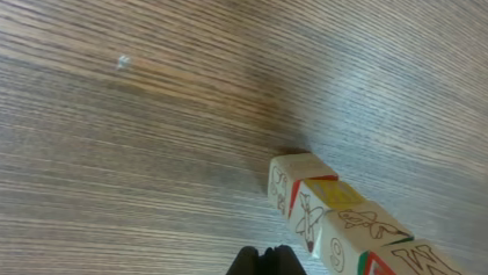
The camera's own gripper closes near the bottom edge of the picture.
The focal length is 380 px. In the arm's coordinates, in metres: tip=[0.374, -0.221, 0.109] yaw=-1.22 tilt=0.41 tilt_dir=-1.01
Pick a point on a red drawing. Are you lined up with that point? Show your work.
Red drawing: at (356, 218)
Going straight down, the gripper lands at: (177, 117)
Gap right in the image: about 0.067 m
Gap up in the image: about -0.034 m
Image right, in the arm's axes = (cos(yaw), sin(yaw)) = (cos(-1.22), sin(-1.22)) = (0.344, -0.939)
Image up, in the arm's axes = (-sin(yaw), cos(yaw)) = (0.939, 0.344)
Move = gap right * image right + gap up * image up = 0.067 * (0.344, -0.939) + (-0.034) * (0.939, 0.344) = (-0.009, -0.075) m
Target = tip + move = (0.374, -0.221) + (-0.009, -0.075) = (0.365, -0.296) m
Length of the move = sqrt((-0.009)^2 + (-0.075)^2) = 0.076 m
Lined up (within 0.02 m)? 0.076 >= 0.02, so no
